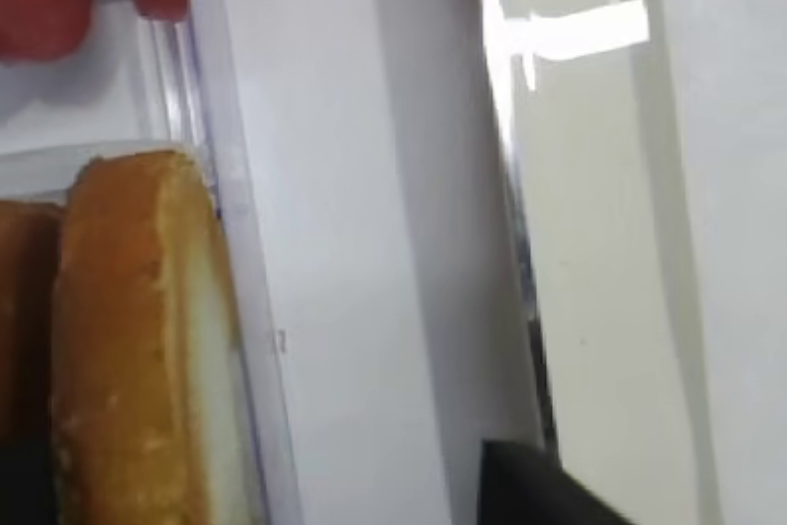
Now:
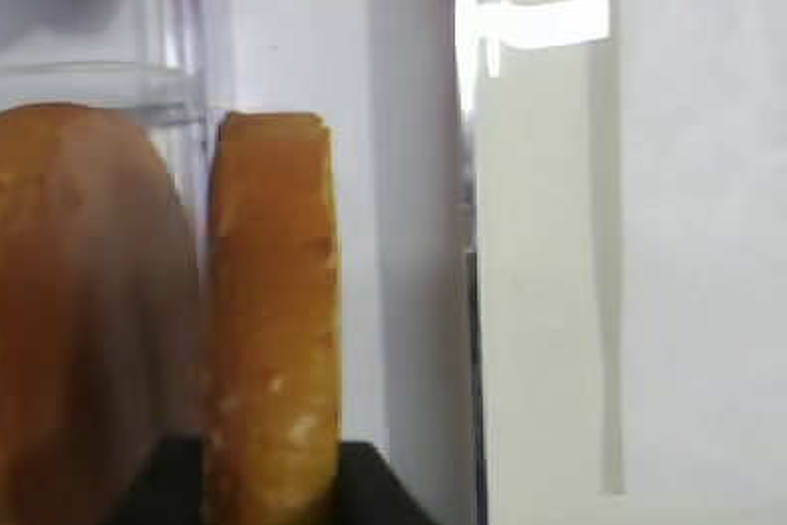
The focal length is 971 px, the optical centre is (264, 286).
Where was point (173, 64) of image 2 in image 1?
[177, 134]
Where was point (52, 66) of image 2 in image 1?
[46, 144]
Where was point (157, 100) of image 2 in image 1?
hidden
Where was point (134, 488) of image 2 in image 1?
on the gripper
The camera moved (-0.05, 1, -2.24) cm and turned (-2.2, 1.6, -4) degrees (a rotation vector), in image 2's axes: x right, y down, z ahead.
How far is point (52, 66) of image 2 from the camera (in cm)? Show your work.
In image 1: (46, 144)
Lens distortion: small
With the camera's turn undone = (46, 144) rotated by (2.2, -1.6, 4) degrees = (28, 89)
Parallax in x = 28 − 52 = -24 px
Pixels from centre = 28 − 264 = -236 px
Depth = (focal length × move right − pixels from centre × move ahead) / parallax = (971 × (-0.05) − (-236) × (-2.24)) / (-24) = (-48.55 − 528.64) / (-24) = -577.19 / (-24) = 24.0 cm
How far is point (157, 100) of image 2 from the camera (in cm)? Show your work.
In image 1: hidden, so can't triangulate
Depth by eye ≈ 23.7 cm
